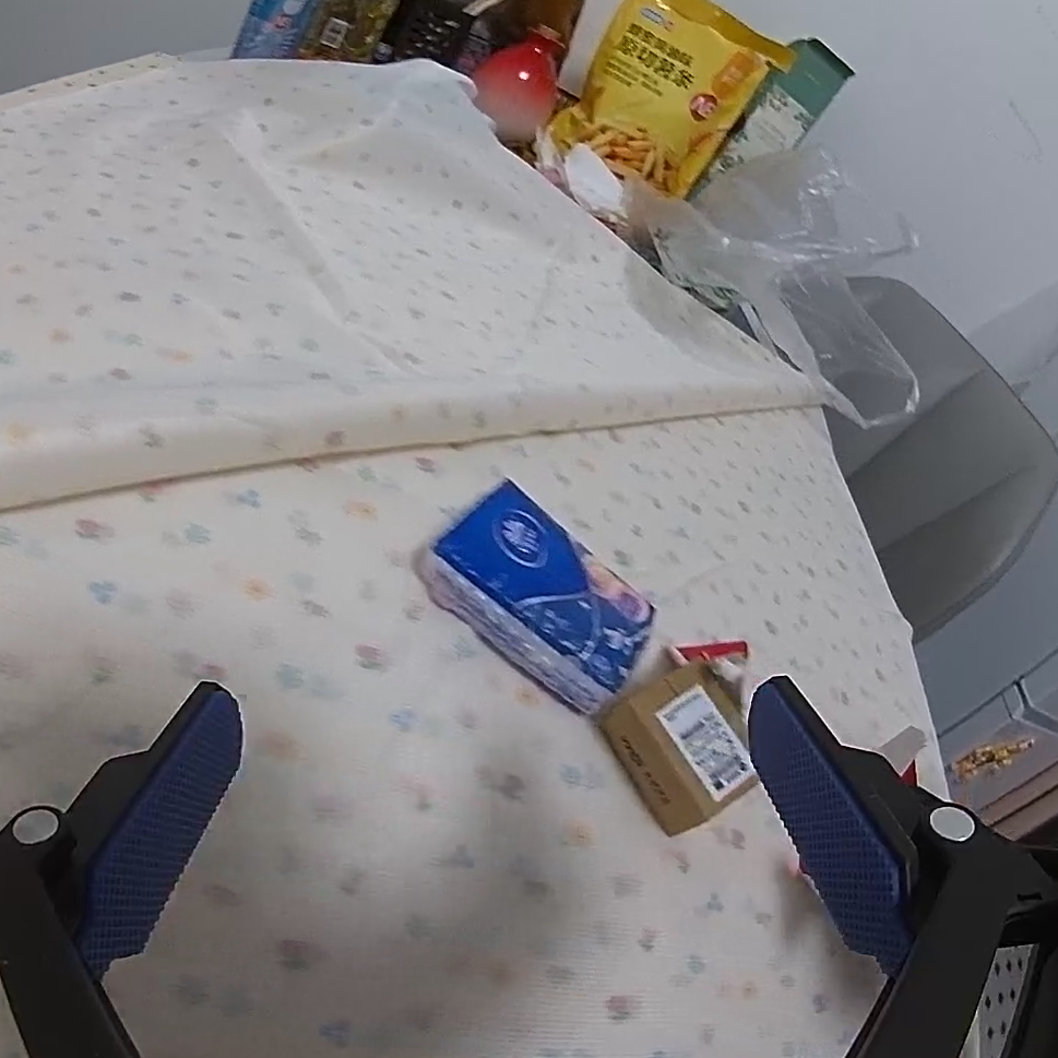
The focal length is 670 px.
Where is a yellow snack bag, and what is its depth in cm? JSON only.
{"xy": [669, 75], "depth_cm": 64.0}
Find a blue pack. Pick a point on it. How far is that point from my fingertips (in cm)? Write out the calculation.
Where the fingertips would meet: at (489, 678), depth ≈ 13.1 cm
Blue pack: at (538, 597), depth ≈ 20.6 cm
Ahead = object depth - fingertip depth = 20.6 - 13.1 = 7.5 cm
Right of the fingertips ≈ 1.5 cm
Down from the fingertips ≈ -0.6 cm
Straight-line distance = √(ahead² + right² + down²) = √(7.5² + 1.5² + (-0.6)²) = 7.7 cm
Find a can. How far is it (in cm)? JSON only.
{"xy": [277, 10], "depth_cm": 47.4}
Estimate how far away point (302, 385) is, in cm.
22.5
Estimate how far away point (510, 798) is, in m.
0.18
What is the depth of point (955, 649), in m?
1.01
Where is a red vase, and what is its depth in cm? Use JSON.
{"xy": [519, 81], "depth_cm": 63.0}
